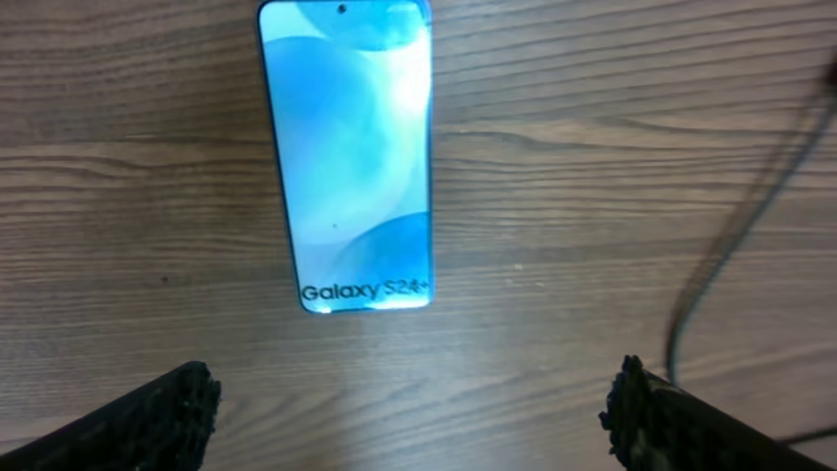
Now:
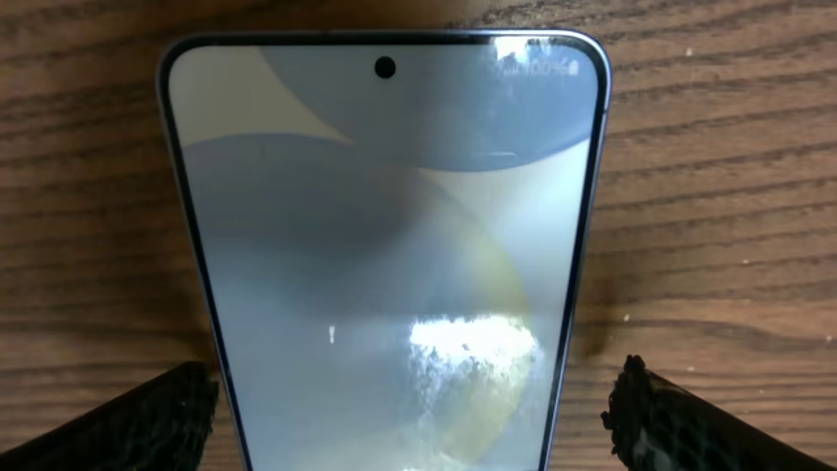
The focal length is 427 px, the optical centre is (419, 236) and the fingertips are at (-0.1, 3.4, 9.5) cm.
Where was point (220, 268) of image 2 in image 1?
[281, 119]
